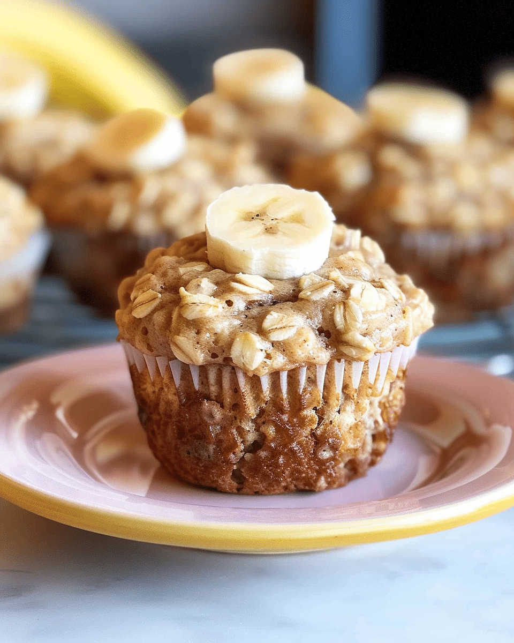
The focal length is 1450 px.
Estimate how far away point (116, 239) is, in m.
0.51
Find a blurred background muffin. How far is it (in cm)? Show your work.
Pixel: (134, 196)
Edges: (53, 254), (244, 142)
Span in pixels = √((244 - 53)² + (254 - 142)²) = 221 px
Actual span ≈ 7.8 cm
Depth = focal length × actual span / span in pixels = 1450 × 7.8 / 221 = 51.2 cm
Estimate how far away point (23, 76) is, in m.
0.60
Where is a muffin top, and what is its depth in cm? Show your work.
Pixel: (270, 309)
Edges: (118, 312), (431, 306)
Span in pixels = √((431 - 118)² + (312 - 306)²) = 313 px
Actual span ≈ 7.0 cm
Depth = focal length × actual span / span in pixels = 1450 × 7.0 / 313 = 32.4 cm
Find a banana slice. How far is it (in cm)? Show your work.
Pixel: (269, 231)
Edges: (205, 231), (331, 230)
Span in pixels = √((331 - 205)² + (231 - 230)²) = 126 px
Actual span ≈ 2.9 cm
Depth = focal length × actual span / span in pixels = 1450 × 2.9 / 126 = 33.4 cm
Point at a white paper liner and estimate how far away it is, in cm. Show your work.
Pixel: (244, 381)
Edges: (128, 363), (411, 358)
Span in pixels = √((411 - 128)² + (363 - 358)²) = 283 px
Actual span ≈ 6.6 cm
Depth = focal length × actual span / span in pixels = 1450 × 6.6 / 283 = 33.8 cm
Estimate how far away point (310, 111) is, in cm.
56.2
